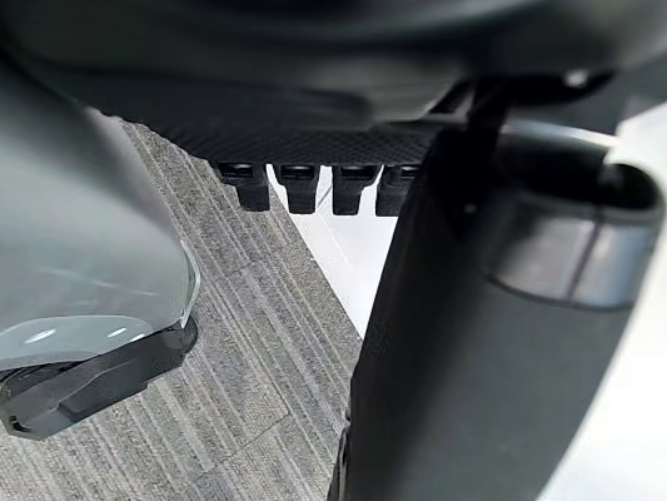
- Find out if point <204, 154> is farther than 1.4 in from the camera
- yep
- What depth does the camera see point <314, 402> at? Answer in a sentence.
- The camera sees point <314, 402> at a depth of 623 mm.
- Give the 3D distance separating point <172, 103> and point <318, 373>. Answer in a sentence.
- Taking depth into account, point <172, 103> and point <318, 373> are 627 mm apart.
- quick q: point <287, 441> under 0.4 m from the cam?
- nope
